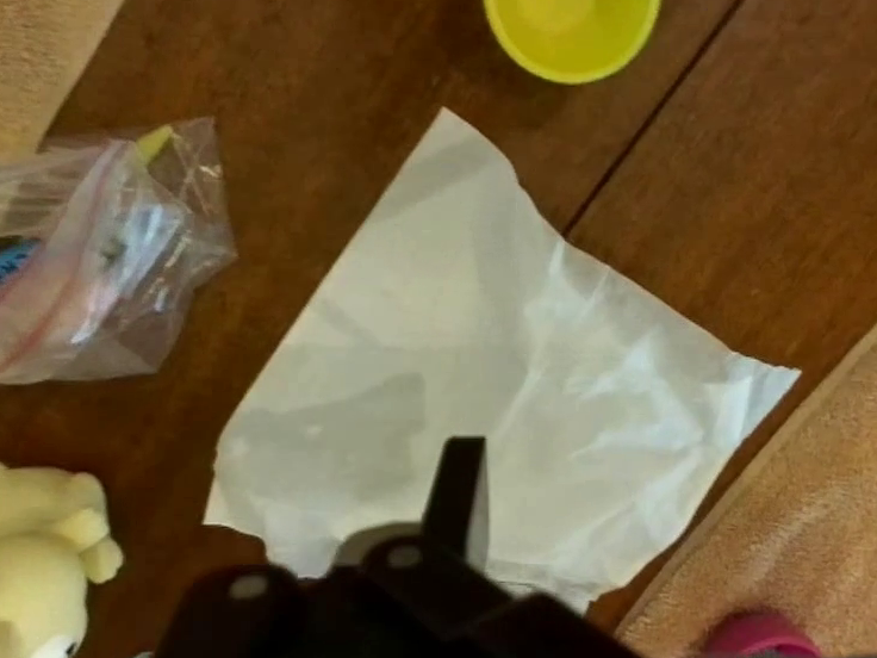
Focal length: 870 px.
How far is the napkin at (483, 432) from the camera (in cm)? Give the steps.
Actual size ≈ 19.5 cm
Endpoints: (308, 302), (653, 559)
Size in the image = √((653 − 308)² + (559 − 302)²) = 430 px
Depth = focal length × actual size / size in the image = 870 × 19.5 / 430 = 39.5 cm
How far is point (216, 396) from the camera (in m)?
0.362
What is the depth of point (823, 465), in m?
0.420
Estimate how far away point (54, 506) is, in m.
0.335
